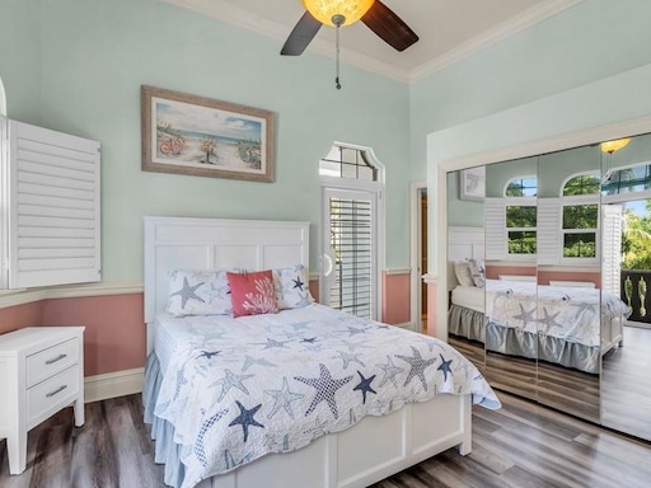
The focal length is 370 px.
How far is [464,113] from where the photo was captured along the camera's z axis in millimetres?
4292

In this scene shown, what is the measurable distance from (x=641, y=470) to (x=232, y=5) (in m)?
4.74

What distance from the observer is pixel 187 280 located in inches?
124

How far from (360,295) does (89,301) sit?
2.85 metres

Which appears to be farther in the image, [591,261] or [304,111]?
[304,111]

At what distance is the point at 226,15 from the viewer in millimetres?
3661

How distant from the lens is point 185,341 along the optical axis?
2274mm

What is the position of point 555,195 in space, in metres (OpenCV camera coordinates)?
(1.81, -0.38, 2.90)

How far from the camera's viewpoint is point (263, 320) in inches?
112

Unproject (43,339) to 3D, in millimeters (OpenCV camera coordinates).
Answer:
(-1751, 598, 2368)

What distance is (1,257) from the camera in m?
2.60

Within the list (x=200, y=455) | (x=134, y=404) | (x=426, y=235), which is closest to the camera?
(x=200, y=455)

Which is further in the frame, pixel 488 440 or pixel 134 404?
pixel 134 404

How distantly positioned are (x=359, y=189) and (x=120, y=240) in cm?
267

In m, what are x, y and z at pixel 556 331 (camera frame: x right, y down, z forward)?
(1.82, 0.69, 2.90)

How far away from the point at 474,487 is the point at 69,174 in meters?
3.45

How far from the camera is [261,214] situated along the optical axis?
3.92 m

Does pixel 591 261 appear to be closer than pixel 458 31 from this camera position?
Yes

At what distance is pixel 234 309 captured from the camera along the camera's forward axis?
3006 mm

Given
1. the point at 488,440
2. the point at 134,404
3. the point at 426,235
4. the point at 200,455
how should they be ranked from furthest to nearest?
the point at 426,235
the point at 134,404
the point at 488,440
the point at 200,455

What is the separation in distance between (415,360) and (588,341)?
1566mm

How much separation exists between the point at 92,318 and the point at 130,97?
1904 millimetres

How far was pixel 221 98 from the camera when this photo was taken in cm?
370
